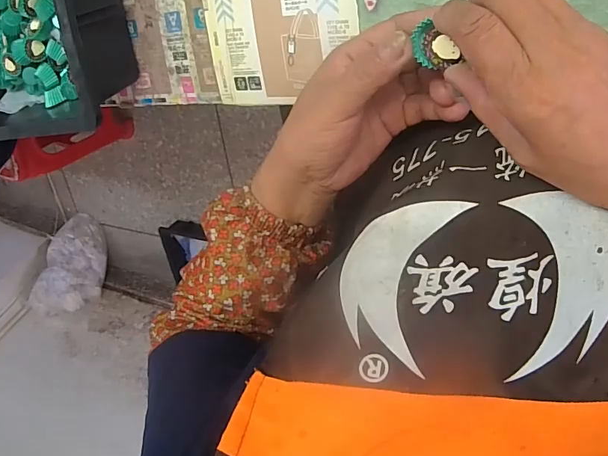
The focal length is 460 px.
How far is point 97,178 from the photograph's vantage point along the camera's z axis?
1.86 meters

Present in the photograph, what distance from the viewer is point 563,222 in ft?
0.71

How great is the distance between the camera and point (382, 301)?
0.798ft

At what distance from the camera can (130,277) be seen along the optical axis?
6.848ft

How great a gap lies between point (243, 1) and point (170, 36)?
0.306ft

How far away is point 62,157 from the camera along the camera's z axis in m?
1.27

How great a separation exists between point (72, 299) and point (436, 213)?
76.08 inches

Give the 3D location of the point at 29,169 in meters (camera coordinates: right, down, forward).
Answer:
(-0.826, -0.135, 1.196)

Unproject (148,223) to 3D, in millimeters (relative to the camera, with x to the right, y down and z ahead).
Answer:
(-654, -3, 1873)

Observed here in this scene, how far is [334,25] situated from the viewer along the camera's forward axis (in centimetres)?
32.6

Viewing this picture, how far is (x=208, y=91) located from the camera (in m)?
0.42

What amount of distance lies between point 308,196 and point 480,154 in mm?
122

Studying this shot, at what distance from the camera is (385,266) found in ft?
0.84

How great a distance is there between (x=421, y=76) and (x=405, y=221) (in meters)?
0.11

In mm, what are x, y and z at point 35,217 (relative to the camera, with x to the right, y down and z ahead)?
(-1540, 4, 2322)

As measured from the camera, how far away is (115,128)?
146.6 centimetres
